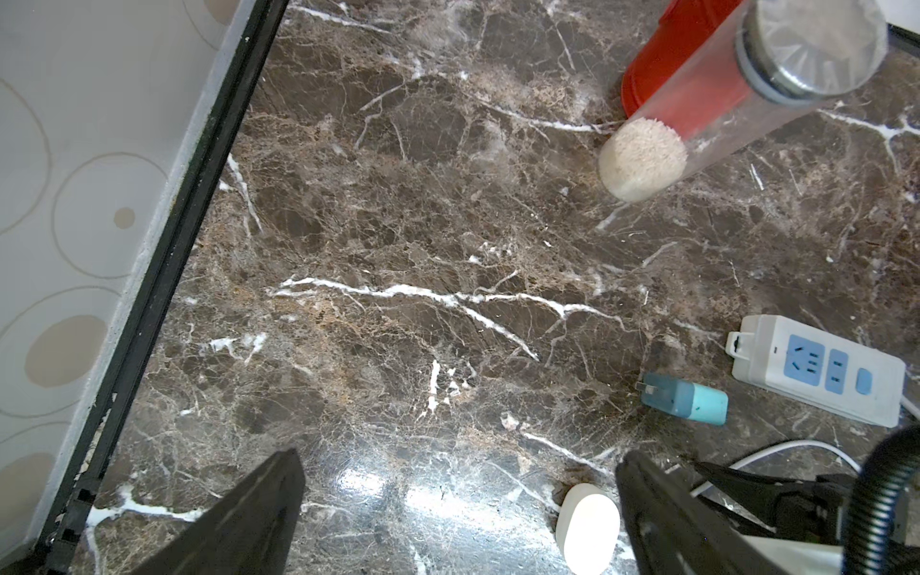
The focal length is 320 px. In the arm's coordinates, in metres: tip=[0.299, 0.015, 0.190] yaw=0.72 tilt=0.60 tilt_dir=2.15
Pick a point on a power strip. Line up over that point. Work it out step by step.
Power strip: pixel (816, 368)
Where the gripper would land: (437, 377)
Offset right in the image ≈ 0.321 m
Offset up in the image ≈ 0.005 m
Image right, in the arm's axes = (cos(yaw), sin(yaw)) = (cos(0.72), sin(0.72)) = (0.752, 0.659)
Image up, in the arm's axes = (-sin(yaw), cos(yaw)) = (-0.659, 0.752)
Move = offset right × image right + offset up × image up = 0.321 × (0.752, 0.659) + 0.005 × (-0.659, 0.752) = (0.238, 0.215) m
New position = tip + move = (0.299, 0.015) + (0.238, 0.215) = (0.537, 0.230) m
Distance to move = √(0.238² + 0.215²) = 0.321 m
Lined up before moving (within 0.02 m)? 0.321 ≥ 0.02, so no
